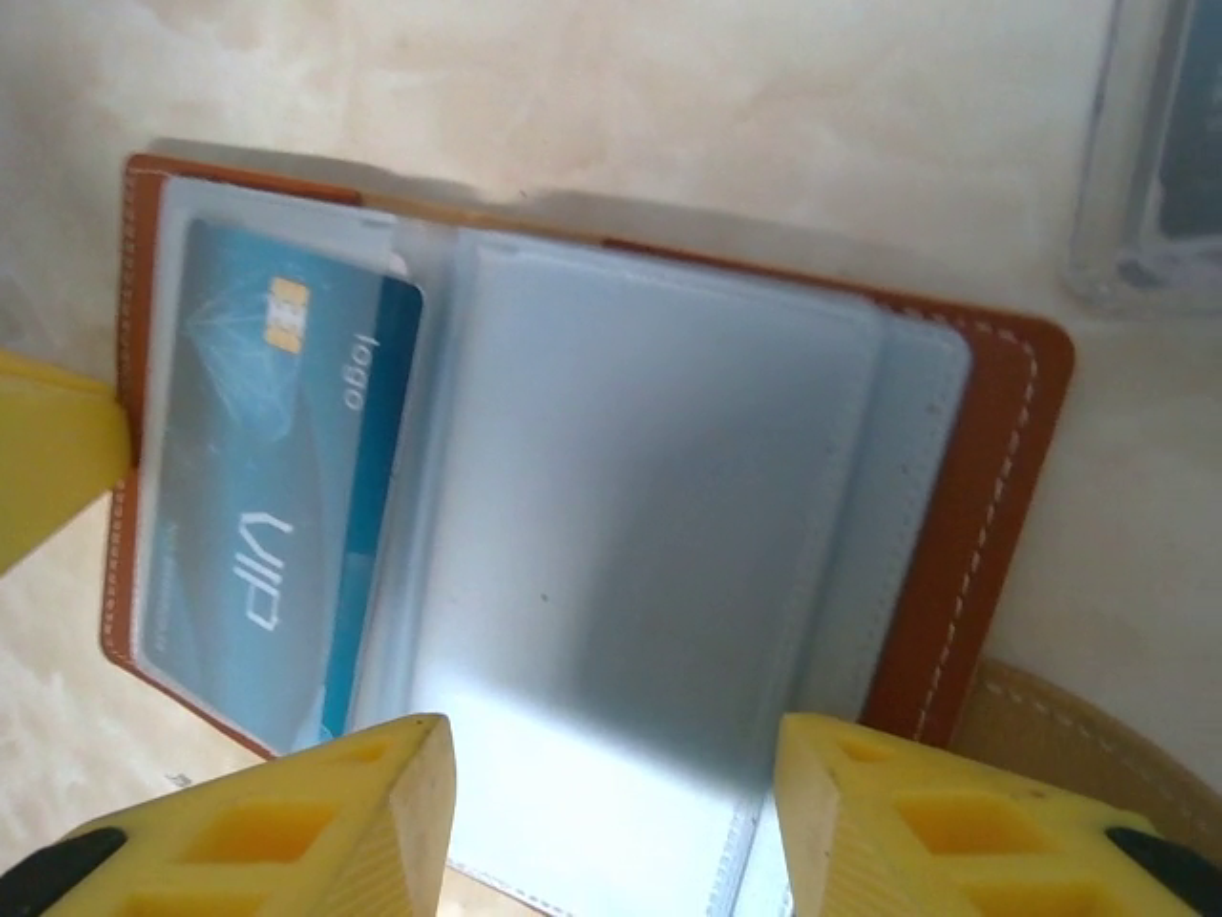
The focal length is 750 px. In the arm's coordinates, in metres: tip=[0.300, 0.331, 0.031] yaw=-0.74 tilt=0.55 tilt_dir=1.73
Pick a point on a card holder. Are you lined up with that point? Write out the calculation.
Card holder: at (707, 497)
Spot straight below the gripper: (647, 718)
Error right in the picture ≈ 0.008 m
Error up in the picture ≈ 0.031 m
Picture right, in the arm's axes = (cos(yaw), sin(yaw)) = (cos(-0.74), sin(-0.74)) = (0.738, -0.674)
Picture up, in the arm's axes = (-sin(yaw), cos(yaw)) = (0.674, 0.738)
Move = error right * picture right + error up * picture up = 0.008 * (0.738, -0.674) + 0.031 * (0.674, 0.738) = (0.027, 0.017) m
New position = tip + move = (0.300, 0.331) + (0.027, 0.017) = (0.327, 0.348) m
Length of the move = sqrt(0.027^2 + 0.017^2) = 0.032 m
Lined up (within 0.02 m)? 0.032 >= 0.02, so no
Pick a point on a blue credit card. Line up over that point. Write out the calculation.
Blue credit card: at (294, 339)
Spot straight below the gripper: (647, 718)
Error right in the picture ≈ -0.059 m
Error up in the picture ≈ 0.053 m
Picture right, in the arm's axes = (cos(yaw), sin(yaw)) = (cos(-0.74), sin(-0.74)) = (0.738, -0.674)
Picture up, in the arm's axes = (-sin(yaw), cos(yaw)) = (0.674, 0.738)
Move = error right * picture right + error up * picture up = -0.059 * (0.738, -0.674) + 0.053 * (0.674, 0.738) = (-0.008, 0.079) m
New position = tip + move = (0.300, 0.331) + (-0.008, 0.079) = (0.292, 0.410) m
Length of the move = sqrt((-0.008)^2 + 0.079^2) = 0.079 m
Lined up to begin with (within 0.02 m)? 0.079 >= 0.02, so no
